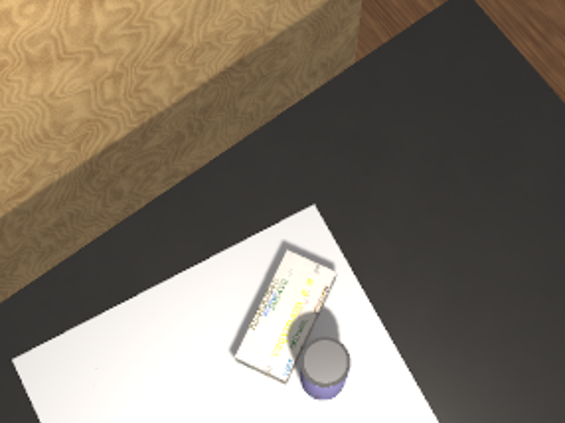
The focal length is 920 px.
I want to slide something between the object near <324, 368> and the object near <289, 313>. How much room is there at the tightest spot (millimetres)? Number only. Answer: 9
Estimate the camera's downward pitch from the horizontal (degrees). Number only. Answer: 72
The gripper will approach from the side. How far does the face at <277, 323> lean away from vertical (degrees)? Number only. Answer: 90
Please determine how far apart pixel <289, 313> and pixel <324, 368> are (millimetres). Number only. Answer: 131
